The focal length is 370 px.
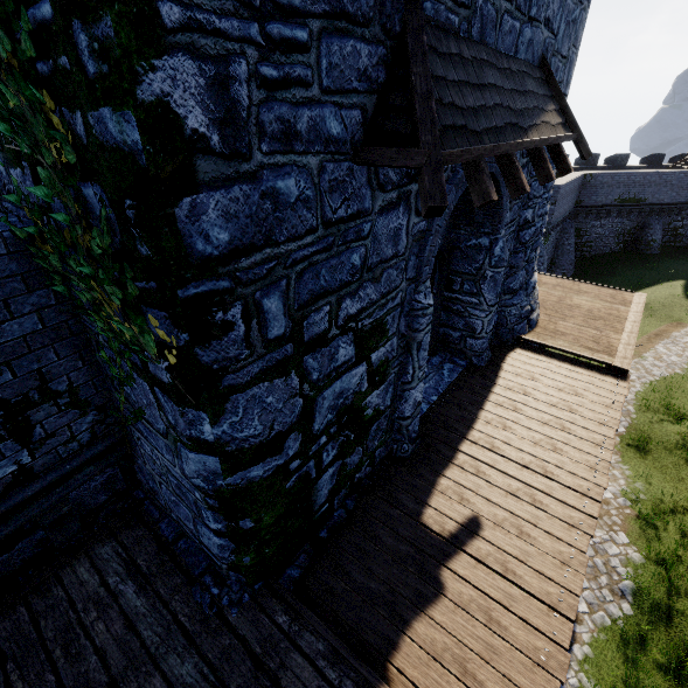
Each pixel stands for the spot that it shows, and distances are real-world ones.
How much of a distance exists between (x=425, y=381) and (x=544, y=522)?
3.35 m

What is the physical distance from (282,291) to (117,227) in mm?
1225

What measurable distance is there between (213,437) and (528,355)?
7.95m

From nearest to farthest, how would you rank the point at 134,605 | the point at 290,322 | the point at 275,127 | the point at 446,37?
the point at 275,127 → the point at 290,322 → the point at 446,37 → the point at 134,605

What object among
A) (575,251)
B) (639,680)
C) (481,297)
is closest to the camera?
(481,297)

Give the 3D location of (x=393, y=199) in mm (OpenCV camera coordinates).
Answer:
(525, -1551, 3960)

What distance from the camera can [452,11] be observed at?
372 cm

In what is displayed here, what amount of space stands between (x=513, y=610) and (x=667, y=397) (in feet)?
53.8

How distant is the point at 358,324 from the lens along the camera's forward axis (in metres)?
4.21

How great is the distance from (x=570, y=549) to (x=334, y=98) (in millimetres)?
5888

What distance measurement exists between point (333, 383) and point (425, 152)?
2.47 meters

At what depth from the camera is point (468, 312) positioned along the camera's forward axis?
8122mm

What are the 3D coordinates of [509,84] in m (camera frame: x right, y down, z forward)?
(2.13, -3.33, 4.72)

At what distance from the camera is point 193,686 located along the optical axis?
3.72 metres

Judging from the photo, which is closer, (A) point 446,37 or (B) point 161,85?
(B) point 161,85

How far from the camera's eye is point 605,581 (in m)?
9.95

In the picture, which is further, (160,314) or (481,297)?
(481,297)

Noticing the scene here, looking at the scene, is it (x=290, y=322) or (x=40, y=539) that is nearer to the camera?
(x=290, y=322)

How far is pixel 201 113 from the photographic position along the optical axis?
2124 millimetres

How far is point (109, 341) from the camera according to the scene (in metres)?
3.41

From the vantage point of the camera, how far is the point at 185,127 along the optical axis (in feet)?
6.90

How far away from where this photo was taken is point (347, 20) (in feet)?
8.93

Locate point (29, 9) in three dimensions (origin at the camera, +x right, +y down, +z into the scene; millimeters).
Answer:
(-1697, -1806, 1974)
